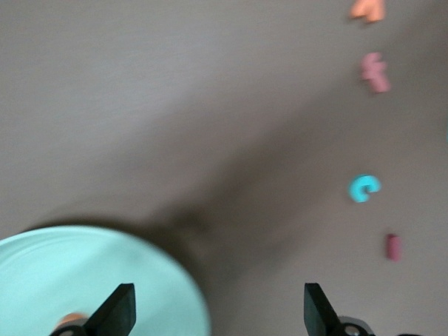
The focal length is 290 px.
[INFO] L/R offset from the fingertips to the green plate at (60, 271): left 13.0 centimeters
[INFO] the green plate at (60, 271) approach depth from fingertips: 5.7 centimeters
